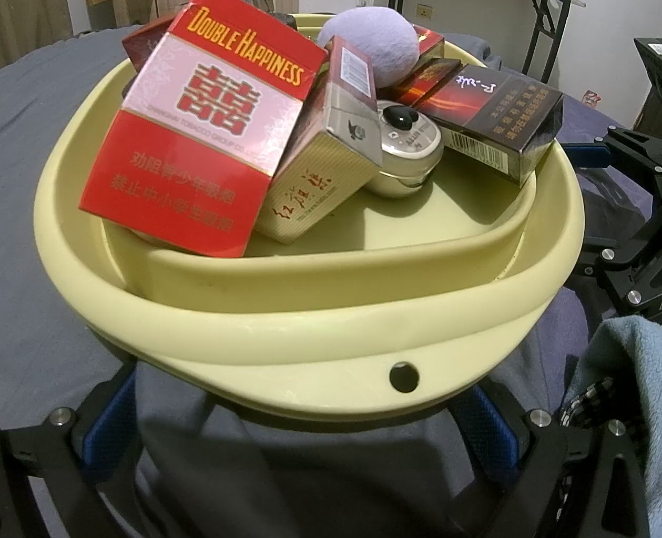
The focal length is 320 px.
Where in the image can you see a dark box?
(493, 115)

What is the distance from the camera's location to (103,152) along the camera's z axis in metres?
0.065

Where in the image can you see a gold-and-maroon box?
(325, 163)

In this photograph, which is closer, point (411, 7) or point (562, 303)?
point (562, 303)

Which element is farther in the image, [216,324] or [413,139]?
[413,139]

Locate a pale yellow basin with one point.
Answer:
[304, 347]

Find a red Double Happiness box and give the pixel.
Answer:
(209, 121)

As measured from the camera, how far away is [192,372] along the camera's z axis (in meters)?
0.068

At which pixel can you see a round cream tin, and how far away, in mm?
(404, 147), 122 mm

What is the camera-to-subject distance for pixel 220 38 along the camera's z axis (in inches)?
2.95

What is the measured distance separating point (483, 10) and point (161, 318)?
77.91 inches

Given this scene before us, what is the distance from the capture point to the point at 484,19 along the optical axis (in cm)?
120.5

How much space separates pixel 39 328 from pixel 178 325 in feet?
0.310

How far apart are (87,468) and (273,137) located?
0.356ft

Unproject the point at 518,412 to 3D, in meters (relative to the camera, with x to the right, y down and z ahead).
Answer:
(0.058, 0.043, 0.079)

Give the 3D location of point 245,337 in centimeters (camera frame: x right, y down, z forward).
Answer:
(-1.9, 1.5, 6.9)

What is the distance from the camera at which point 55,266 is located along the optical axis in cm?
7.2

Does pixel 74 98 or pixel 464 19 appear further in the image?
pixel 464 19

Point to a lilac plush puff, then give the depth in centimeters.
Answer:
[377,47], 12.9 centimeters

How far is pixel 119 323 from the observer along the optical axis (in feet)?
0.222

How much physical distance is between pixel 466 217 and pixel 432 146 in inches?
1.58

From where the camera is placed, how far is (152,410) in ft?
0.240

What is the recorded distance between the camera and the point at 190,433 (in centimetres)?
7.4
